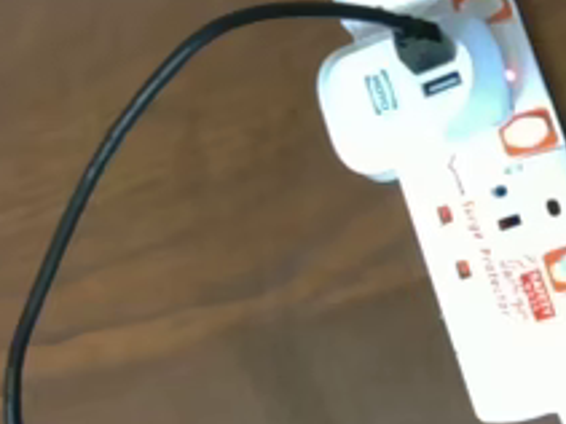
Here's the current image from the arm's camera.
Prompt: Work out how far pixel (494, 250) is from the camera's viewpoint.
Response: 12.8 inches

Prompt: Depth estimate for pixel (293, 165), please.
Response: 15.1 inches

Prompt: So how far is pixel (494, 250) from pixel (293, 165)?
Response: 4.0 inches

Prompt: camera to pixel (283, 38) distance pls
Response: 15.5 inches

Prompt: What is the distance between the camera and pixel (392, 307)?
Response: 14.2 inches

Prompt: Checking: how far is pixel (41, 12) from my camera right now?
Response: 17.2 inches

Prompt: the depth at pixel (191, 191)?
Response: 15.7 inches

